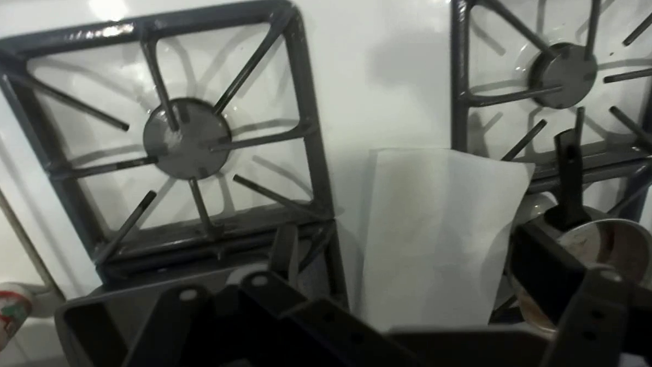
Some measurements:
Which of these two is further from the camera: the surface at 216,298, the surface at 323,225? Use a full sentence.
Between the surface at 216,298 and the surface at 323,225, the greater distance from the camera belongs to the surface at 323,225.

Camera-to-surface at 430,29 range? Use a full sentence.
The range from the camera to the surface at 430,29 is 0.390 metres.

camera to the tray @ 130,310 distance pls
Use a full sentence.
The camera sees the tray @ 130,310 at a depth of 0.430 metres.

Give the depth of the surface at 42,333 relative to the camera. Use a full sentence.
The z-distance from the camera to the surface at 42,333 is 0.455 metres.

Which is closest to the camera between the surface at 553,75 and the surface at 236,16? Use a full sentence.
In the depth comparison of the surface at 553,75 and the surface at 236,16, the closer one is the surface at 236,16.

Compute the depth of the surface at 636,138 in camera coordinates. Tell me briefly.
The surface at 636,138 is at a depth of 0.481 metres.

